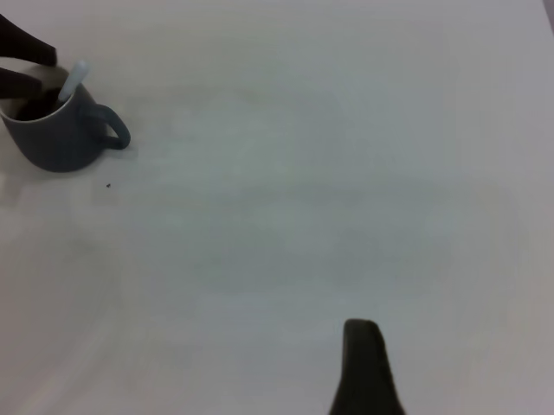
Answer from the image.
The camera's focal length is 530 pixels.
I'm trying to figure out if the spot at pixel (105, 34) or the spot at pixel (326, 244) is closer to the camera. Which?
spot at pixel (326, 244)
What distance separates the spot at pixel (232, 112) from the camera (cm)? Round it. Number only.
63
is the camera less than 36 centimeters away from the spot at pixel (336, 17)
Yes or no?
No.
The spot at pixel (98, 365) vs the spot at pixel (330, 156): is the first one nearer the camera? Yes or no?
Yes.
Tell me how far into the scene the spot at pixel (257, 167) sits, measured from the camera. (Unit: cm) Round it. Number only.
59
How far is the spot at pixel (105, 34) located from the spot at pixel (330, 156) (cm)? Round it. Number only.
35
Measure how far the spot at pixel (98, 365) and the spot at pixel (232, 112) are from each other. (Unit: cm) Round it. Number only.
32
